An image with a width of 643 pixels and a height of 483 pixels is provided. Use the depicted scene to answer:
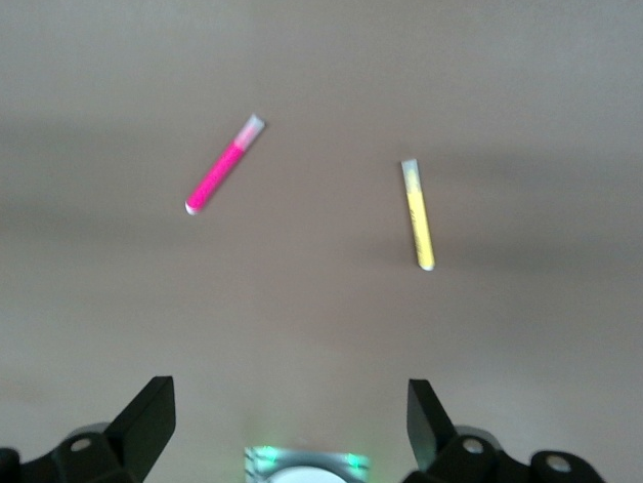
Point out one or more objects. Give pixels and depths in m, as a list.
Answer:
- slim magenta pen (224, 165): 0.430 m

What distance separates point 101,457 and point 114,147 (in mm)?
408

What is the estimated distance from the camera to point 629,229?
0.447m

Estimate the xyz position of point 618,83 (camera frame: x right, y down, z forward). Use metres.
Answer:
(0.293, -0.155, 0.387)

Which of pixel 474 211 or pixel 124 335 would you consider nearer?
pixel 474 211

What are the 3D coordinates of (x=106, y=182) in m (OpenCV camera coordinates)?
(-0.245, -0.068, 0.451)

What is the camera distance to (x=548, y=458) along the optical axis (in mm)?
98

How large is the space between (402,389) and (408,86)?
1.304 feet

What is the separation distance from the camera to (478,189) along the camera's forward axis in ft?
1.430

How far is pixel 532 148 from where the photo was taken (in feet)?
1.364

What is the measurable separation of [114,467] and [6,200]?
1.636 feet

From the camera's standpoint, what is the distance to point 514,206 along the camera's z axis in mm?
442

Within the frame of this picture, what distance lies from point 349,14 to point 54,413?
2.266ft

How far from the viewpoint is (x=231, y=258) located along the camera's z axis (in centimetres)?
48.4

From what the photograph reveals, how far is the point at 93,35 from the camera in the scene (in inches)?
15.35

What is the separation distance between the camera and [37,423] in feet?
2.020

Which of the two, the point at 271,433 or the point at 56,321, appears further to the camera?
the point at 271,433

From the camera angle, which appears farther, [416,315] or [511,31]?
[416,315]
